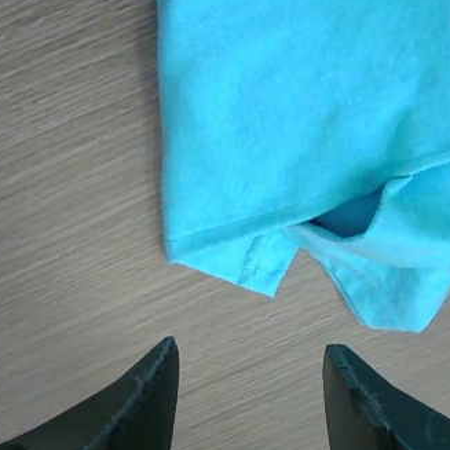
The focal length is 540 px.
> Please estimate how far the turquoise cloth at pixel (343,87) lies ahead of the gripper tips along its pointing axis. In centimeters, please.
It's 11.5 cm.
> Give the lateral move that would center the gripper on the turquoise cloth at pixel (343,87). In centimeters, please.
3.5 cm right, approximately.
